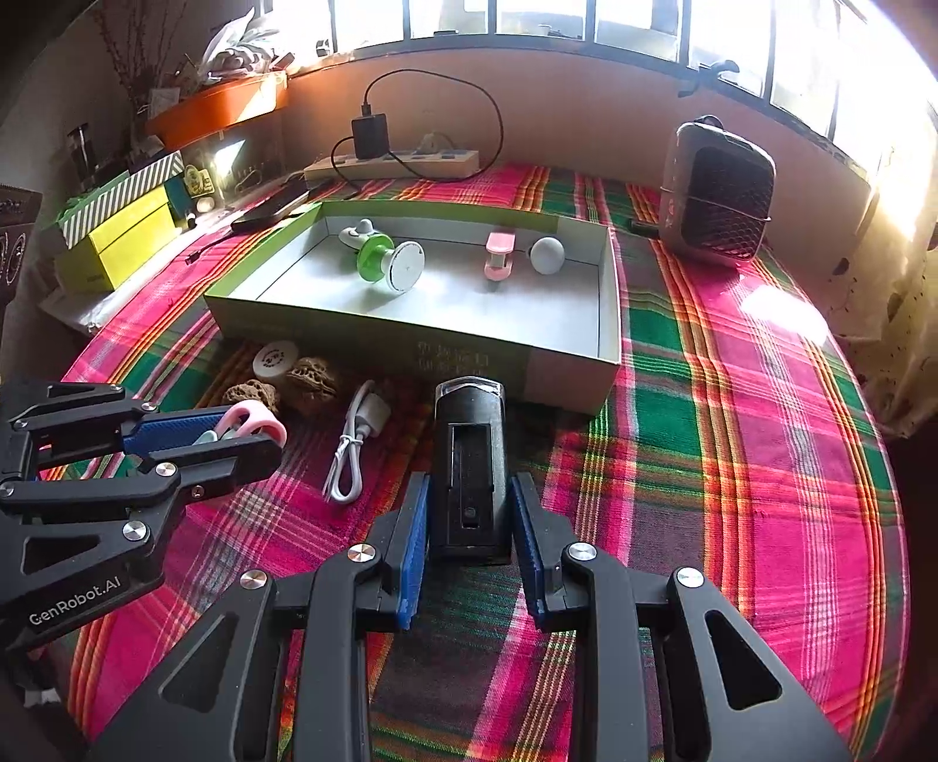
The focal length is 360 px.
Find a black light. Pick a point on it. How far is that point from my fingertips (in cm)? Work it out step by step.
Where the fingertips would meet: pixel (469, 492), depth ≈ 12.9 cm
Black light: pixel (469, 469), depth ≈ 11.1 cm
Ahead = object depth - fingertip depth = 11.1 - 12.9 = -1.8 cm
Right of the fingertips ≈ 0.0 cm
Down from the fingertips ≈ -1.3 cm
Total distance = √(ahead² + right² + down²) = √((-1.8)² + 0.0² + (-1.3)²) = 2.2 cm
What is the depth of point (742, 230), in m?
0.231
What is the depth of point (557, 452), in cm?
15.1
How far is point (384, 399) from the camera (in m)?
0.163
